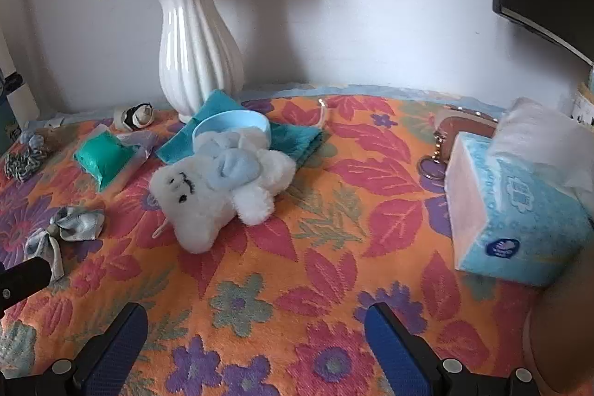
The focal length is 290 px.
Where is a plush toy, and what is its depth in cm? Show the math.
Position in the image: (231, 175)
Opposite edges: (165, 214), (280, 152)
Size in pixels = √((280 - 165)² + (214 - 152)²) = 131 px
Real size ≈ 8.3 cm
Distance = focal length × real size / size in pixels = 290 × 8.3 / 131 = 18.4 cm
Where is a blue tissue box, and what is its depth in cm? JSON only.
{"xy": [488, 196], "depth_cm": 11.0}
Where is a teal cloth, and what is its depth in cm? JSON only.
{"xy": [298, 141], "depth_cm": 22.9}
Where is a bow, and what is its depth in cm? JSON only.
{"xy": [74, 223], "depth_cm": 19.3}
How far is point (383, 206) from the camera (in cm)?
18.4
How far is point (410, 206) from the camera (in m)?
0.181
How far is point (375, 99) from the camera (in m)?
0.293
